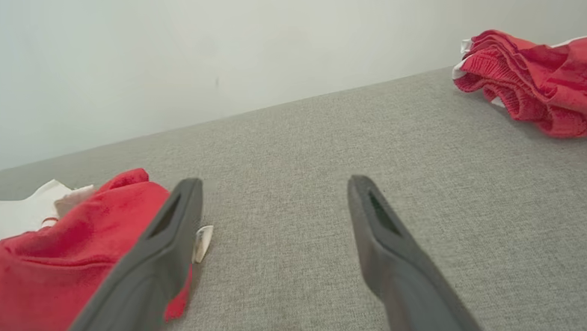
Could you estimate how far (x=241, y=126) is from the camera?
405 millimetres

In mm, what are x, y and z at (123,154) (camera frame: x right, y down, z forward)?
(-195, -13, 413)

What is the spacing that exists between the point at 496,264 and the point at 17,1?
690 mm

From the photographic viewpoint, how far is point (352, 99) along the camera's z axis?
0.408m

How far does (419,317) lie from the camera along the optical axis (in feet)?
0.218

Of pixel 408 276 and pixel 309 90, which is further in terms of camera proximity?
pixel 309 90

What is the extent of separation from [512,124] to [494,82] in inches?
1.63

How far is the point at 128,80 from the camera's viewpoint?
0.597 m

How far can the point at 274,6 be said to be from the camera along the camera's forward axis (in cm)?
54.5

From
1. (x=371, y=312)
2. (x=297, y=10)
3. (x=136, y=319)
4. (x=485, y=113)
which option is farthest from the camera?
(x=297, y=10)

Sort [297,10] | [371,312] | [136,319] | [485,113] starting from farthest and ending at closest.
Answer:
[297,10] → [485,113] → [371,312] → [136,319]

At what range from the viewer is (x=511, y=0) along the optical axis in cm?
54.3

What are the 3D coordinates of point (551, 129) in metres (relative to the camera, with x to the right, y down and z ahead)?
(0.182, -0.026, 0.258)

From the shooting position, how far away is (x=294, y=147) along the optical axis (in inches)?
12.97

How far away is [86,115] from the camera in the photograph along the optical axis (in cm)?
62.6

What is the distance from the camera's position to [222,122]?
42.9 cm

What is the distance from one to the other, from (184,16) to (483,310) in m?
0.542

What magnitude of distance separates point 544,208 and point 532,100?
96 mm

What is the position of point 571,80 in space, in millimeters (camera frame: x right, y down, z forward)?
(184, -56, 243)

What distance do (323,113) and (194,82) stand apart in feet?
0.981

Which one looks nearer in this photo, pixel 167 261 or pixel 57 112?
pixel 167 261

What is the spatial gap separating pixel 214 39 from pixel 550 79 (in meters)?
0.456
